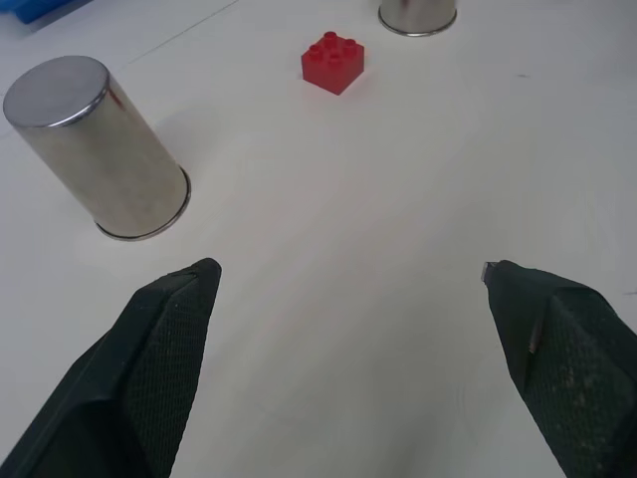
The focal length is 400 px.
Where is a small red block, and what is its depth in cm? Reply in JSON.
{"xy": [332, 62], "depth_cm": 27.4}
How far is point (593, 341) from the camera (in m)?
0.061
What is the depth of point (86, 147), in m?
0.188
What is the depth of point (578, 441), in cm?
6.5
